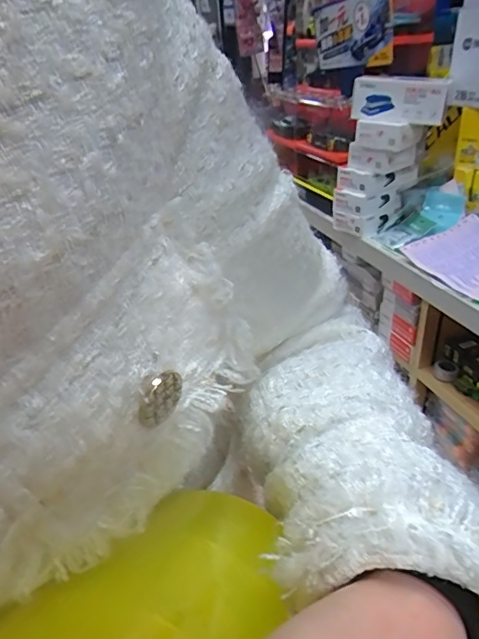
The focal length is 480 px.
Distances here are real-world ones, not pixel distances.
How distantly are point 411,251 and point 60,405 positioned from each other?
0.691 metres

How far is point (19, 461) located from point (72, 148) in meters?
0.082

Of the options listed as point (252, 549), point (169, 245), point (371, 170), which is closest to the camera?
point (169, 245)

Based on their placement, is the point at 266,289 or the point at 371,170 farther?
the point at 371,170

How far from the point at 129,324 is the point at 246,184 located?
0.102m

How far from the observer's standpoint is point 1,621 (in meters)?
0.129

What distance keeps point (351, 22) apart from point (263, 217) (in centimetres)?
80.6

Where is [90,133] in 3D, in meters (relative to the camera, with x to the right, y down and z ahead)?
(-0.042, -0.052, 0.133)

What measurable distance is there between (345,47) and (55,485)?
97.5 cm

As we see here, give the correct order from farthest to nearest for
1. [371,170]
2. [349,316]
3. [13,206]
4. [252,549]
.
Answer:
[371,170]
[349,316]
[252,549]
[13,206]

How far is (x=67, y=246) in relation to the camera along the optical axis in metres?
0.127

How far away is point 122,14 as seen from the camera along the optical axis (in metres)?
0.146

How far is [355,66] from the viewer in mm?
883

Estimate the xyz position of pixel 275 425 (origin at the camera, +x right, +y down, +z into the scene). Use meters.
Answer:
(0.017, 0.051, 0.230)

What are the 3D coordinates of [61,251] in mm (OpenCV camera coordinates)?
(-47, -18, 126)

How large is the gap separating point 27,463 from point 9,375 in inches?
0.88

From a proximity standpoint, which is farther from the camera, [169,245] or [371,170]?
[371,170]

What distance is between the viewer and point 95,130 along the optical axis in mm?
135

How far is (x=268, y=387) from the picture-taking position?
0.255m

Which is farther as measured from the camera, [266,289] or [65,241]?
[266,289]

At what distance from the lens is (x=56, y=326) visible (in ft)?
0.421

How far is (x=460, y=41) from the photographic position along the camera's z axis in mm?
694

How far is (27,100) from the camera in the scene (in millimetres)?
124
